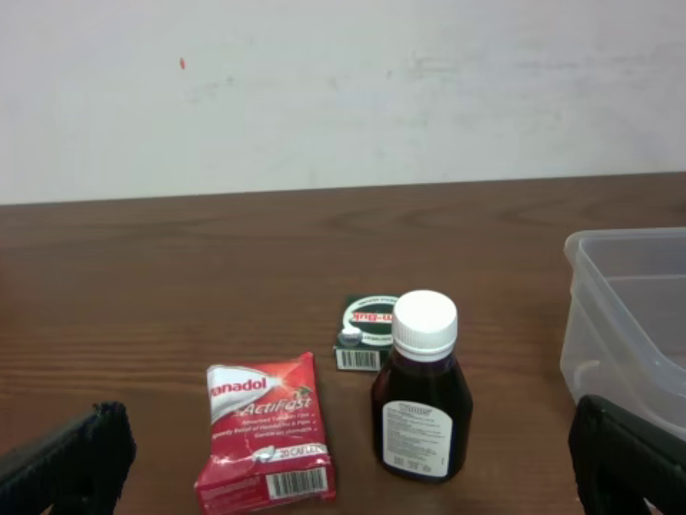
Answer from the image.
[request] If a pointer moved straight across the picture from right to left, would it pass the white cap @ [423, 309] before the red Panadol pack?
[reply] yes
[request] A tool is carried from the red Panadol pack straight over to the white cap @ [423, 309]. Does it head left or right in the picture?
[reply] right
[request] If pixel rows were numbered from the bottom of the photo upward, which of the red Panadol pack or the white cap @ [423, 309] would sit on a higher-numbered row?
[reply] the white cap
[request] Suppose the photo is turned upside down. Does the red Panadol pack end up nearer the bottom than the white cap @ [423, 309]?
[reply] no
